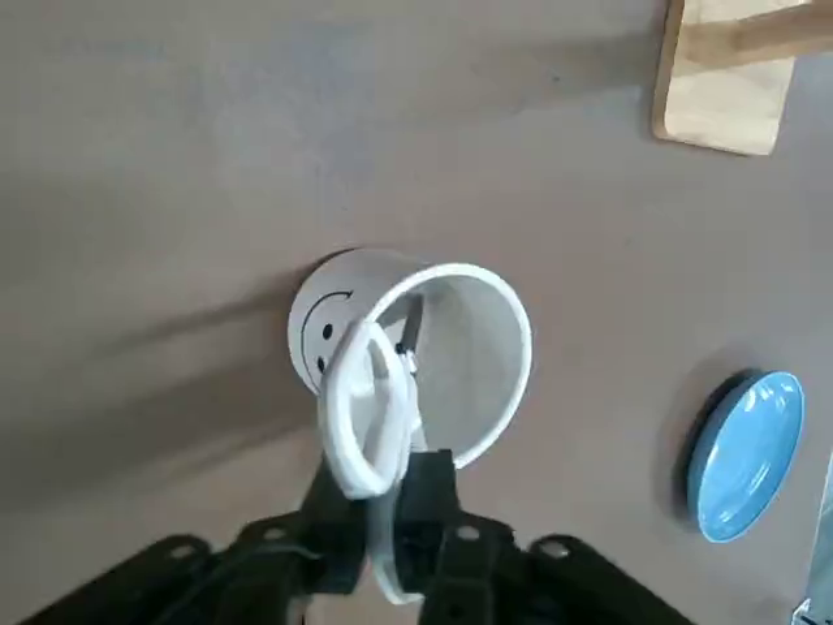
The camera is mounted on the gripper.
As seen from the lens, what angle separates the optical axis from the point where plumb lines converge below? 33°
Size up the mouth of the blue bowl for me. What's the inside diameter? 182 millimetres
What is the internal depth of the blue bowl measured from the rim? 18 millimetres
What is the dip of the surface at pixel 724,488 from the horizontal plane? 3°
